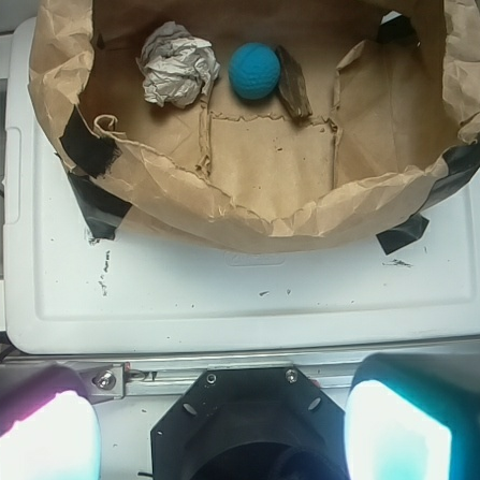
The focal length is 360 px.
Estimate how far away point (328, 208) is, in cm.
18.5
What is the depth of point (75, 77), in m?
0.183
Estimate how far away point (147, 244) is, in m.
0.294
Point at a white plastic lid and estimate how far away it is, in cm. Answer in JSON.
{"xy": [258, 291], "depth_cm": 28.9}
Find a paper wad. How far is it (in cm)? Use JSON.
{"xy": [176, 63], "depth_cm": 25.8}
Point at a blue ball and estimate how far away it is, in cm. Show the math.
Pixel: (253, 72)
Edges: (254, 43), (254, 100)
Size in the image = 100 − 43 = 57 px
True size ≈ 4.2 cm
Depth = focal length × true size ÷ size in the image = 360 × 4.2 ÷ 57 = 26.5 cm
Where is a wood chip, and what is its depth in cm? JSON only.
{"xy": [292, 90], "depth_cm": 27.9}
